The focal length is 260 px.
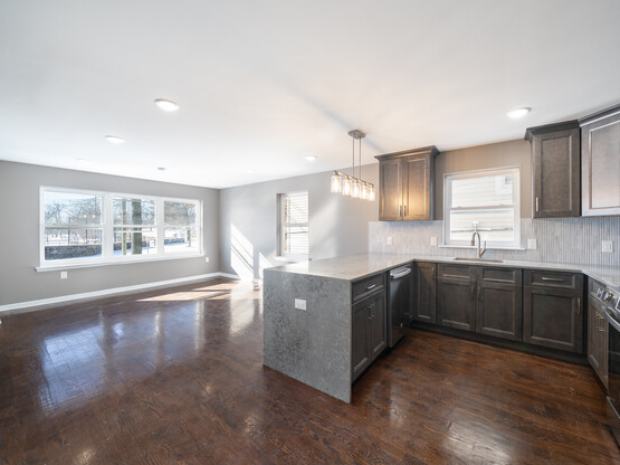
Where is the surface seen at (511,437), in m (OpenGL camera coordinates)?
(1.29, -1.31, -1.61)

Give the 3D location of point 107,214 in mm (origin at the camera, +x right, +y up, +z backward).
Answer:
(-4030, 381, -5645)

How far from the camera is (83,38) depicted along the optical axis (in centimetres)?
164

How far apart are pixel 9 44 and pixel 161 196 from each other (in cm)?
495

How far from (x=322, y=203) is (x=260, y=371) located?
3.32 m

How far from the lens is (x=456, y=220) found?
3.59 meters

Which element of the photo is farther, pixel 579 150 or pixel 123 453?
pixel 579 150

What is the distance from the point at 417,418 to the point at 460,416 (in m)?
0.32

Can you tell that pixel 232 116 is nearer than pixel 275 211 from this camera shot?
Yes

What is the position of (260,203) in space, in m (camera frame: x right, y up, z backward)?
(-1.12, 0.68, -6.36)

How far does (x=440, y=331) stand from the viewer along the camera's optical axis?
3217 millimetres

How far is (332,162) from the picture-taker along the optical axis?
4.48 meters

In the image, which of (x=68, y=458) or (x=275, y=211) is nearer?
(x=68, y=458)

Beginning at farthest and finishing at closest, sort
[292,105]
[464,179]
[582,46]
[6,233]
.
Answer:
[6,233] > [464,179] > [292,105] > [582,46]

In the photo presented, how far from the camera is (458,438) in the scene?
1.63 metres

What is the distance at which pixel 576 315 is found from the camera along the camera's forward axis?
235 centimetres

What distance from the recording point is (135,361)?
9.26ft

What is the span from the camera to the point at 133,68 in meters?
1.93

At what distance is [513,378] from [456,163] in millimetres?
2597

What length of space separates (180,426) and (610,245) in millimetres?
4259

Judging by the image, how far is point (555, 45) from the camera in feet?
4.84

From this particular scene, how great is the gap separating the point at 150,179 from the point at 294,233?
3.41 meters

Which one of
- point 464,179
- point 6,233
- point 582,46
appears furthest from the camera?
point 6,233
